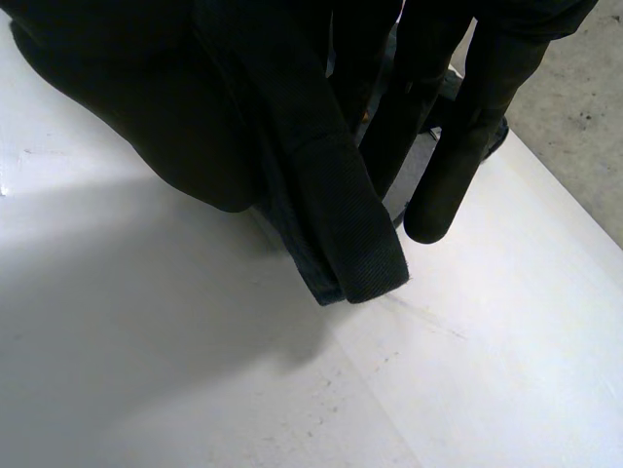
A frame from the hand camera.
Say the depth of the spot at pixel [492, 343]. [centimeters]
20.3 centimeters or so.
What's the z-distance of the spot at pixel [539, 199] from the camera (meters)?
The spot at pixel [539, 199] sits about 0.423 meters away.
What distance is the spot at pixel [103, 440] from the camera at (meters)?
Roughly 0.093 meters from the viewpoint.
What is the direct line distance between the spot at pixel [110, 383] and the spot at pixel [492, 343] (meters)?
Around 0.183 meters, point to point.
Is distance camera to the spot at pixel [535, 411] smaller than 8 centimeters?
No
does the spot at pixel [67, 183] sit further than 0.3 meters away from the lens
No
